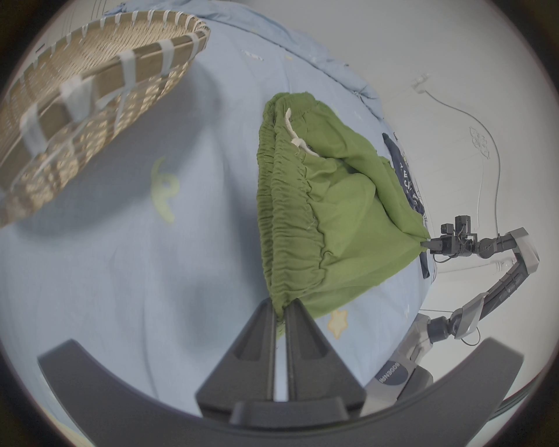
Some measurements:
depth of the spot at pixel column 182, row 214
Approximately 3.8 inches

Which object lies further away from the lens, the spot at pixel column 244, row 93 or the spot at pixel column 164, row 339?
The spot at pixel column 244, row 93

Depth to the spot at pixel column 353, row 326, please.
Approximately 6.3 inches

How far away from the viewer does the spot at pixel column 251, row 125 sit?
Approximately 5.9 inches

